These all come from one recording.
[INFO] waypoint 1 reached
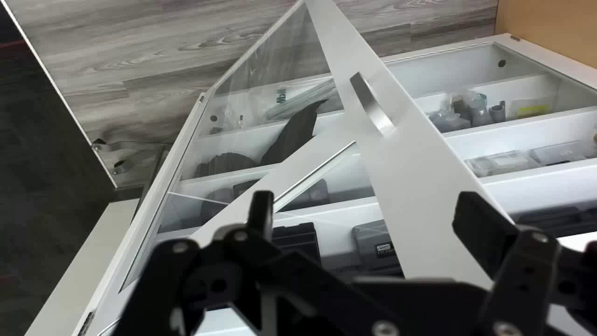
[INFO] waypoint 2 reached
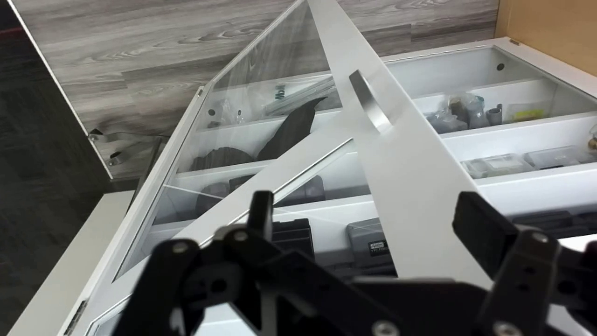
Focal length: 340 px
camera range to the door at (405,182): 10 inches.
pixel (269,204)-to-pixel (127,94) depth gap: 54 inches.
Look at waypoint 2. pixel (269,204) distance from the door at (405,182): 5 inches.
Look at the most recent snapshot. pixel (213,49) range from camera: 56 inches.
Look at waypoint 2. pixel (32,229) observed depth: 78 inches.
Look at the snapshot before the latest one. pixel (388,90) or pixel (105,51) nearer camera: Pixel (388,90).
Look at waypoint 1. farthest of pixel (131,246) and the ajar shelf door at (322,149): Pixel (131,246).
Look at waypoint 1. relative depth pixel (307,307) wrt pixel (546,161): -32 inches.
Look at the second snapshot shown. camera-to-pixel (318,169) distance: 14 inches.
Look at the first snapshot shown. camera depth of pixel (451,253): 7 inches.
